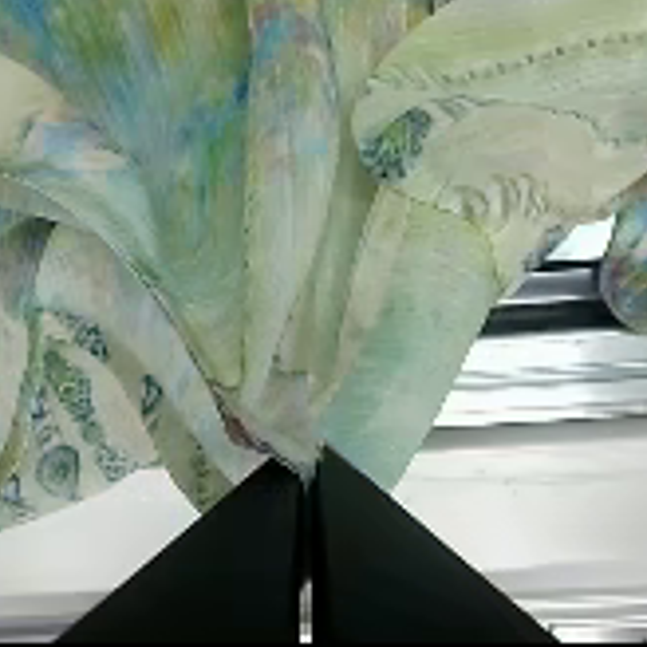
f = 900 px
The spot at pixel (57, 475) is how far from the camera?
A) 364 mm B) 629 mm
A
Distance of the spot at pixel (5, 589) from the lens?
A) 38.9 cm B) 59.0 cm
A
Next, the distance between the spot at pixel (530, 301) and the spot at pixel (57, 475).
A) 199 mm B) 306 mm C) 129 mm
A
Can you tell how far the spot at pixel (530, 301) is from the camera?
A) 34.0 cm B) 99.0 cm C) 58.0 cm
A
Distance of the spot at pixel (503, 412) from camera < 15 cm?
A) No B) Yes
A
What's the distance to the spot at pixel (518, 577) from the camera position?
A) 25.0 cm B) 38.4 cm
B
